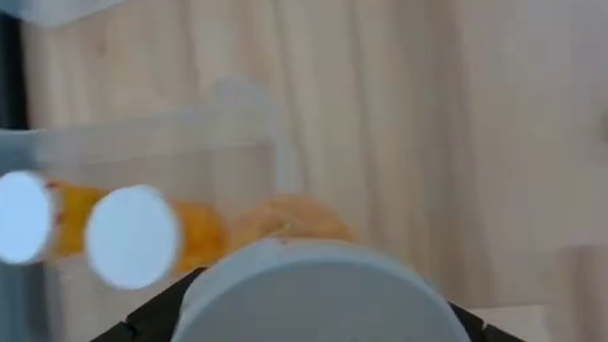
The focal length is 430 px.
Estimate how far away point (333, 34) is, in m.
0.235
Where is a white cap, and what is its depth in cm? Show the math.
Pixel: (134, 229)
Edge pixels: (133, 186), (133, 288)
Span in the image = 288 - 186 = 102 px
Real span: about 4.7 cm
Distance = focal length * real span / span in the image = 430 * 4.7 / 102 = 19.8 cm
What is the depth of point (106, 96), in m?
0.278
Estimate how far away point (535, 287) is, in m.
0.213
